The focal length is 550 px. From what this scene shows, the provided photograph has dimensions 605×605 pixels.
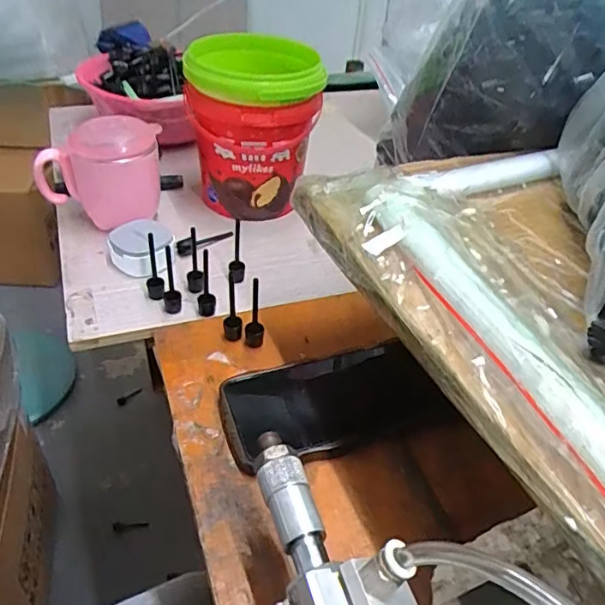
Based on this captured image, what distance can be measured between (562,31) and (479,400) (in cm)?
31.2

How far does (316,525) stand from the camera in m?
0.258

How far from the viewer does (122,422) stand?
1.236 meters

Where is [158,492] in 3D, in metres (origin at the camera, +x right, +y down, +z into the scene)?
(-0.280, 0.368, 1.076)

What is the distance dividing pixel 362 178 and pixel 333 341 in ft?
0.432

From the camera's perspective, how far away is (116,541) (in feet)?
3.422

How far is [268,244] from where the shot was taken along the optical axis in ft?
1.846

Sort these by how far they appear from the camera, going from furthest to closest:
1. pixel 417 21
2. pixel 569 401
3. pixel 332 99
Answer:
pixel 332 99 > pixel 417 21 > pixel 569 401

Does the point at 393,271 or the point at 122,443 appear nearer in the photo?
the point at 393,271

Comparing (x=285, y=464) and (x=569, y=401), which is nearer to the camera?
(x=569, y=401)

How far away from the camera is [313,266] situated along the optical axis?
0.535m

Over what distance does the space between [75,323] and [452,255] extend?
31.3 cm

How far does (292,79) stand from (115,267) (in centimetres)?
23.4

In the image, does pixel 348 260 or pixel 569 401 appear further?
pixel 348 260

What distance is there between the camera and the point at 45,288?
152.1 centimetres

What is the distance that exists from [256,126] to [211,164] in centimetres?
7.7

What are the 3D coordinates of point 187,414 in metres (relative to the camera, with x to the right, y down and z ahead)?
(-0.080, 0.078, 0.387)

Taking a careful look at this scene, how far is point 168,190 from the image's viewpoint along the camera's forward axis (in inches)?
24.41

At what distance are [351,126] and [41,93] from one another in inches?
28.02

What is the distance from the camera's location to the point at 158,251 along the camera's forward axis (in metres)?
0.502

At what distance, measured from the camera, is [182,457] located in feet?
1.193

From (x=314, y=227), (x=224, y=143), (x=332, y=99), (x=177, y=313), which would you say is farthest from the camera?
(x=332, y=99)

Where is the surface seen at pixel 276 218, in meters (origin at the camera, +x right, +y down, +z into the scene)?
(-0.028, -0.090, 0.589)
